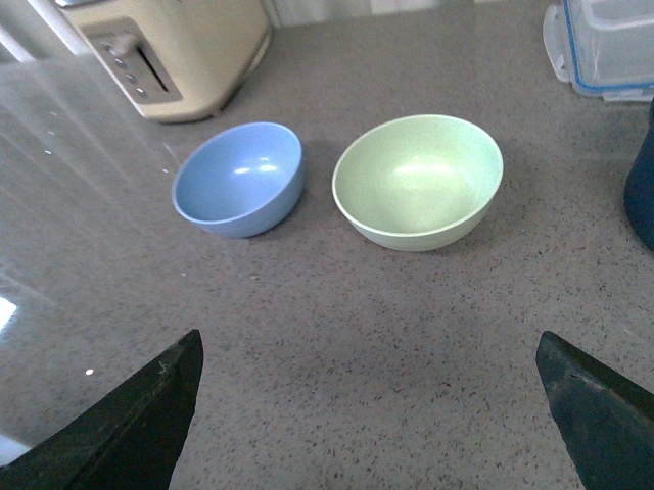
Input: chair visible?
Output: No
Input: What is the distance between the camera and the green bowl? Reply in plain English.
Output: Looks like 373 mm.
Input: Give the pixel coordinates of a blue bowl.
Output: (x=240, y=180)
